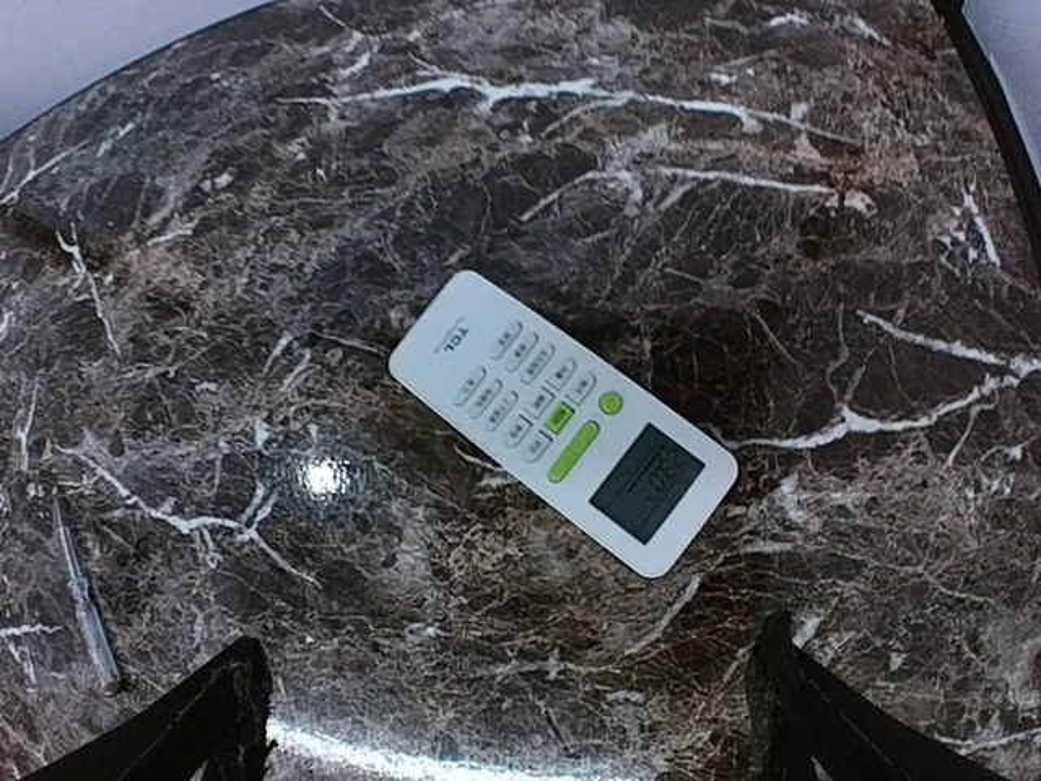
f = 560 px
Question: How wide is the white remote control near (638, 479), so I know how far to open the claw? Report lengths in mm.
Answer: approximately 54 millimetres

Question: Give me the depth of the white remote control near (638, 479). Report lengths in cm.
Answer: approximately 19.7 centimetres

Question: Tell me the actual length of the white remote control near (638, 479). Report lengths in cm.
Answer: approximately 13.8 centimetres

